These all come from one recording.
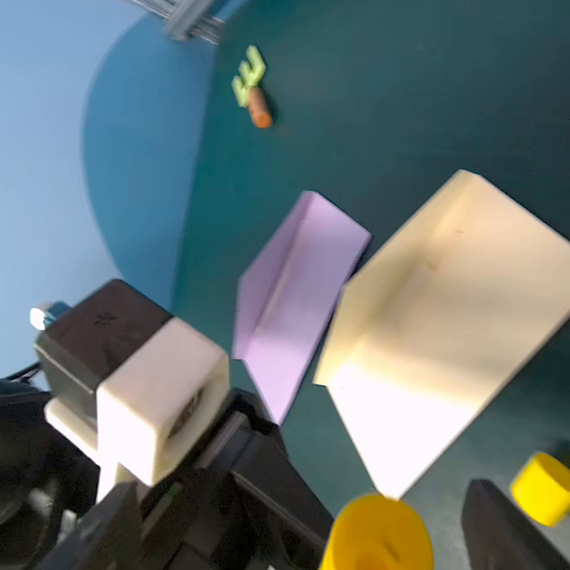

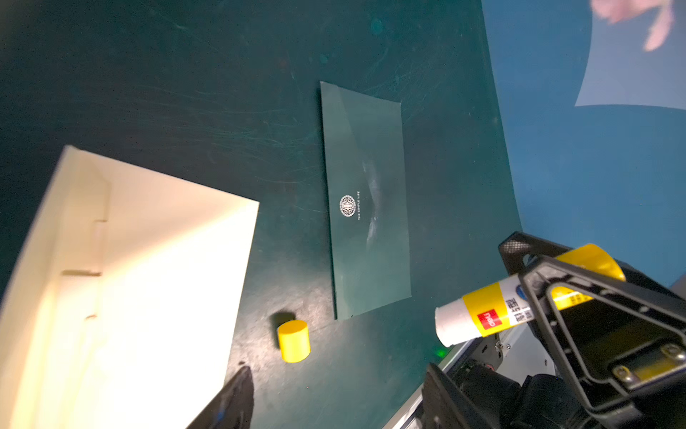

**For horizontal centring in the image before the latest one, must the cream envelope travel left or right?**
left

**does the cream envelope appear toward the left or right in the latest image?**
left

